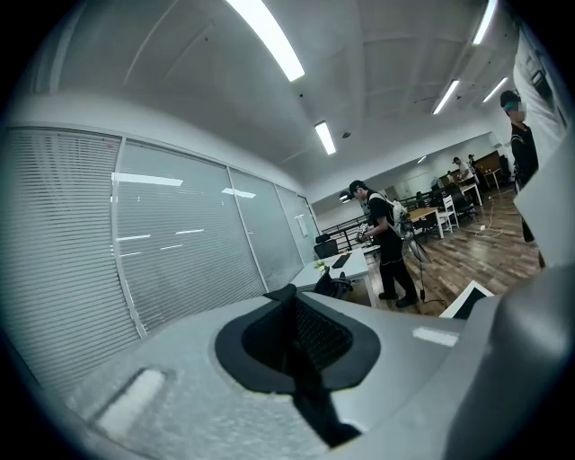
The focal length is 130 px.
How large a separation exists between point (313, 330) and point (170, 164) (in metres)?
1.399

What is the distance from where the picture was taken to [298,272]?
82.08 inches

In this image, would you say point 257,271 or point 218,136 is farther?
point 218,136

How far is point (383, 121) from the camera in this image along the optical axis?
2879mm

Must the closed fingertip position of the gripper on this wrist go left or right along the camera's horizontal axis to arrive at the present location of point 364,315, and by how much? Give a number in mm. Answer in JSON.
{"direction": "right", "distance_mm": 35}

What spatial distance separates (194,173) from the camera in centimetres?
105.7

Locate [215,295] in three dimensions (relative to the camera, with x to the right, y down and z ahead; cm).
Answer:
(-54.4, 50.5, 87.1)

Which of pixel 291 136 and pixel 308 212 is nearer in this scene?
pixel 291 136

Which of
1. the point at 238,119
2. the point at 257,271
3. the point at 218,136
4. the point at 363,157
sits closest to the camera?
the point at 257,271

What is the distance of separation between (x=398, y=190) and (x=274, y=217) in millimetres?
4482

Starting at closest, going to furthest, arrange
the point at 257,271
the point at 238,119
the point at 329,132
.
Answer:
the point at 257,271 → the point at 238,119 → the point at 329,132

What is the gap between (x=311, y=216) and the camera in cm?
396.0

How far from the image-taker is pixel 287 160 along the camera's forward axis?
334.1cm

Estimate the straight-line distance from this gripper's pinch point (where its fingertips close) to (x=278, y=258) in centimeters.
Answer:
169.8

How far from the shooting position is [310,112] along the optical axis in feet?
7.347

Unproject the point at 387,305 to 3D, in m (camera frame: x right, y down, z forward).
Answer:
(1.337, 1.067, 1.439)

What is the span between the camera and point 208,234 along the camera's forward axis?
101.8 cm

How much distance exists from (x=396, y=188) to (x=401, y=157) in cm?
119.5

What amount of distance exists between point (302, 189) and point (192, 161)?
3.395m

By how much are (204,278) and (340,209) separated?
4.379 m

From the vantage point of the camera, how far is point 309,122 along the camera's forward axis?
98.78 inches

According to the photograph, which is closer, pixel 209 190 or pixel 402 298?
pixel 209 190

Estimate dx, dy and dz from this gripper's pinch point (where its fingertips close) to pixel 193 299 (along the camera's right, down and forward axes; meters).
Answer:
(-0.636, 0.427, 0.615)

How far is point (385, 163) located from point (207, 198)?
14.328ft

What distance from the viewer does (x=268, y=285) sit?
140.0 cm

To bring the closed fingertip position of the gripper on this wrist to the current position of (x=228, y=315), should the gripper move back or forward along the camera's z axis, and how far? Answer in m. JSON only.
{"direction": "back", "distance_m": 0.039}

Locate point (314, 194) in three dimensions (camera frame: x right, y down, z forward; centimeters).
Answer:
(82.9, -103.6, 417.5)
